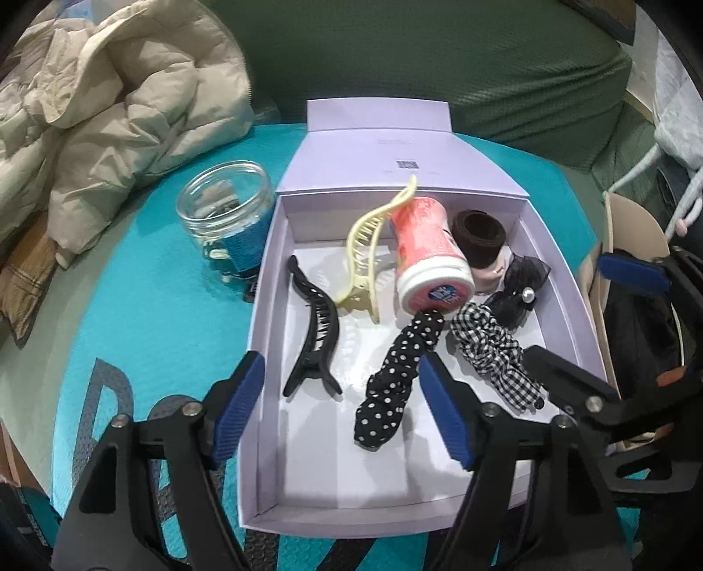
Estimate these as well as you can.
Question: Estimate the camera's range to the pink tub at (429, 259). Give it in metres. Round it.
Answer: Around 0.16 m.

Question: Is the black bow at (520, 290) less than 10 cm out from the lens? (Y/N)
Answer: N.

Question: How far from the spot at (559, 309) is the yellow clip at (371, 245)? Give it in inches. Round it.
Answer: Around 6 in.

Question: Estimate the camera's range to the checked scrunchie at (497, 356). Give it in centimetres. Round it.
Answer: Around 16 cm.

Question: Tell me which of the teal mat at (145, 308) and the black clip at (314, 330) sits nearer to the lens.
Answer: The black clip.

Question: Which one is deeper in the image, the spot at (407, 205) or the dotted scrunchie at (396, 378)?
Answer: The spot at (407, 205).

